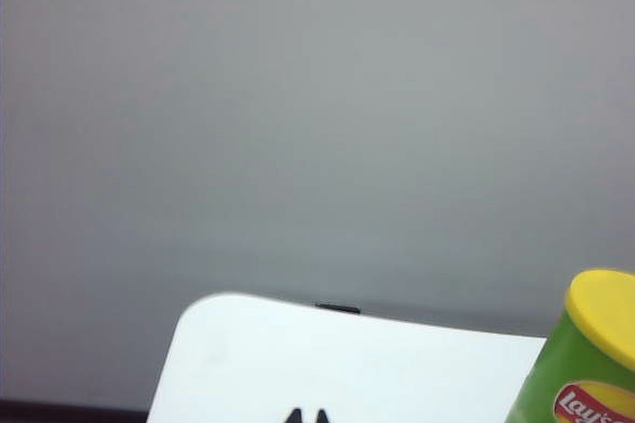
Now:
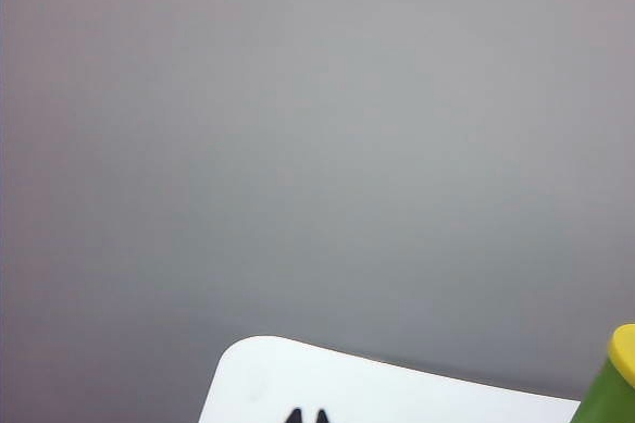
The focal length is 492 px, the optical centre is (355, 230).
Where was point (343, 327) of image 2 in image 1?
[314, 277]
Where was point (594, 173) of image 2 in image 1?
[562, 106]
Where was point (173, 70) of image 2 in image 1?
[106, 11]
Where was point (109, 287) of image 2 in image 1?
[67, 251]
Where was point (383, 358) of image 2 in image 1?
[356, 304]
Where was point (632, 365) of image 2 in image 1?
[589, 318]
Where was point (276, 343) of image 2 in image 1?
[237, 302]
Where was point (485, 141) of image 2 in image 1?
[450, 78]
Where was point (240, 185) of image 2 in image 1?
[194, 136]
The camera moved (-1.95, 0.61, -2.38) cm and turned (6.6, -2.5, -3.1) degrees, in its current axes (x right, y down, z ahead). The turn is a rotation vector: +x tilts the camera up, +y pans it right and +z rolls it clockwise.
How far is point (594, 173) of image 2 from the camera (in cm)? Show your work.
Match in image 1: (562, 106)
Lens distortion: small
Corrected for the turn = (562, 106) rotated by (-6.6, 2.5, 3.1) degrees = (588, 175)
Disparity in x = 588 − 594 = -6 px, too small to triangulate
Estimated depth ≈ 78.2 cm
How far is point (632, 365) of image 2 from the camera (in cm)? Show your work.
Match in image 1: (589, 318)
Lens distortion: small
Corrected for the turn = (589, 318) rotated by (-6.6, 2.5, 3.1) degrees = (616, 395)
Disparity in y = 395 − 365 = 30 px
Pixels from centre = 395 − 230 = 165 px
Depth = (focal length × move down − pixels from centre × move ahead) / disparity = (492 × 0.61 − 165 × (-2.38)) / 30 = (300.12 − (-392.7)) / 30 = 692.82 / 30 = 23.1 cm
